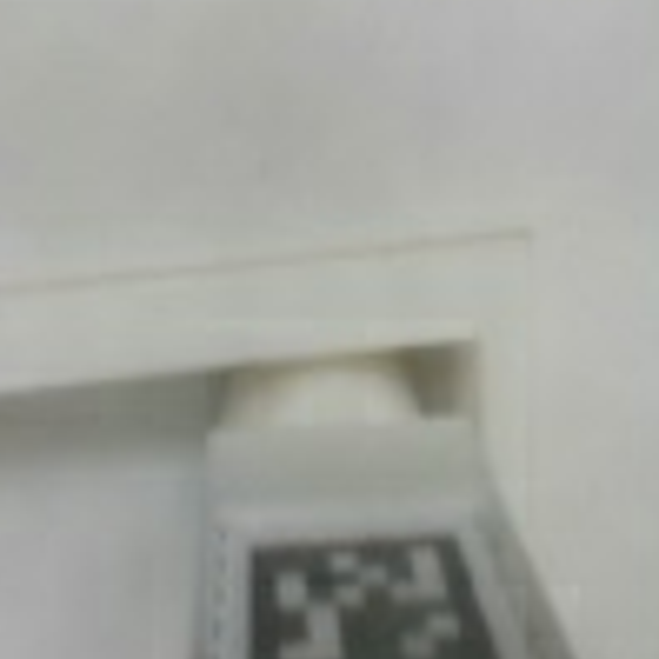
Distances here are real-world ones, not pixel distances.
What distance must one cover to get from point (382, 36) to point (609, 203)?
1.17 inches

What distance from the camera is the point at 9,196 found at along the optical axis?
0.393 ft

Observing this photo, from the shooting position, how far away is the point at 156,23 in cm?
11.8

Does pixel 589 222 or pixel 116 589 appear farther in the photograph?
pixel 116 589

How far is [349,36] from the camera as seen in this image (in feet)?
0.40

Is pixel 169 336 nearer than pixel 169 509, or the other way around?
pixel 169 336

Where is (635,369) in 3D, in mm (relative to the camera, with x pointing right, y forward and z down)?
(37, 129, 3)

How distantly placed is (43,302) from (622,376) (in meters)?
0.07

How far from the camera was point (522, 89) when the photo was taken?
0.12 m

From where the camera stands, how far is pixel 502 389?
128 millimetres

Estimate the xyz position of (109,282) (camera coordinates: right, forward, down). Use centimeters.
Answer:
(-2.6, 12.3, -0.3)

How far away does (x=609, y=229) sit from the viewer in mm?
126

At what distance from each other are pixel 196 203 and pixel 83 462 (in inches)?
1.63

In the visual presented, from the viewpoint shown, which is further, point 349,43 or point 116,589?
point 116,589

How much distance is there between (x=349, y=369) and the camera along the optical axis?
0.431ft

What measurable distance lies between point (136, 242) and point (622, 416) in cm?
6.0

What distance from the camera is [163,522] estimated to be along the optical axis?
155mm

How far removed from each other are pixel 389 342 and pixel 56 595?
2.34 inches

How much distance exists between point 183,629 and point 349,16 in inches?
2.53

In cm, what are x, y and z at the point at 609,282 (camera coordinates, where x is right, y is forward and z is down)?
(3.4, 12.7, -0.3)

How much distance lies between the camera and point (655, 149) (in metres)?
0.12
